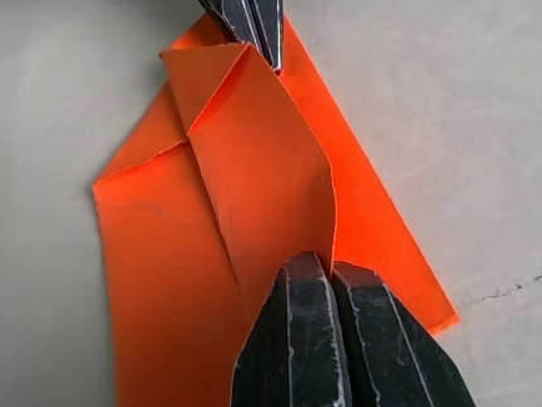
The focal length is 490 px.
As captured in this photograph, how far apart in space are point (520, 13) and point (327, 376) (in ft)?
0.402

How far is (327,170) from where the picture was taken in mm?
119

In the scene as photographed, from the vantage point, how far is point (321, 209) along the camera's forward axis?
0.115 m

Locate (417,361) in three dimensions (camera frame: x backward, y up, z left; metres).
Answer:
(-0.065, -0.021, -0.020)

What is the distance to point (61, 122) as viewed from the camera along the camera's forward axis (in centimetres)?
16.2

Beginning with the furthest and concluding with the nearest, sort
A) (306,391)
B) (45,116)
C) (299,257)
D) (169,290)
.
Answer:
(45,116), (169,290), (299,257), (306,391)

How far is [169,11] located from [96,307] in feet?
0.356

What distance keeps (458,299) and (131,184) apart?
94 mm

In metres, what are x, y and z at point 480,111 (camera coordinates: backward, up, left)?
(-0.122, 0.023, -0.053)

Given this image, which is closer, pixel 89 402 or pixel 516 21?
pixel 89 402

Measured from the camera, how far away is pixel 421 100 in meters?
0.129

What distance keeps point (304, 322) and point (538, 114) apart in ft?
0.286

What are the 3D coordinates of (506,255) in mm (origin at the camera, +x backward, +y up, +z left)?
(-104, -11, -51)

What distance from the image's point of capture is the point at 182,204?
0.136 m

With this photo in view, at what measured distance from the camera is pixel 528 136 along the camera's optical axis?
11.5 centimetres

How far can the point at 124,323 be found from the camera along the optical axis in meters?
0.122

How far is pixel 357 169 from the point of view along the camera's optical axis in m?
0.124

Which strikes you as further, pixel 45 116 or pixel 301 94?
pixel 45 116

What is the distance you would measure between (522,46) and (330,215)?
7.2 centimetres

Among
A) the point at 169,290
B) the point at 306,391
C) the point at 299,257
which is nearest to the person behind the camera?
the point at 306,391

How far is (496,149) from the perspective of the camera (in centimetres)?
11.6

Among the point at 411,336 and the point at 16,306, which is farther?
the point at 16,306

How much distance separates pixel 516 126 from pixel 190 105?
88mm
